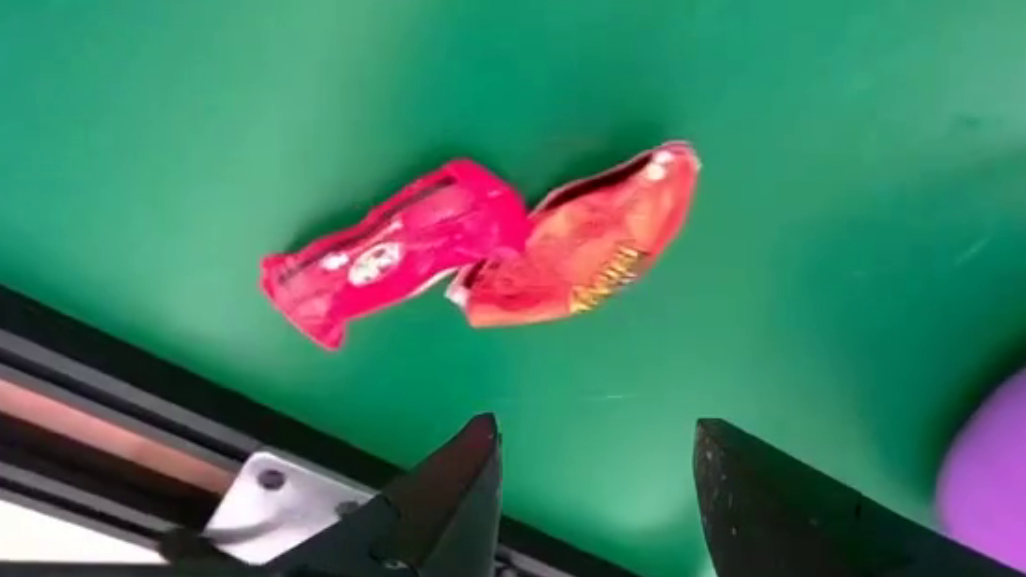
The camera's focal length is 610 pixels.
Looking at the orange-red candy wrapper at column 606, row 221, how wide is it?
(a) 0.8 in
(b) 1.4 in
(b)
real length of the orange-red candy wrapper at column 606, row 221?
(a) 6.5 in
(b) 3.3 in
(b)
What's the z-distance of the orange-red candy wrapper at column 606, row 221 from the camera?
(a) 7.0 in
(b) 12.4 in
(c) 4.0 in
(a)
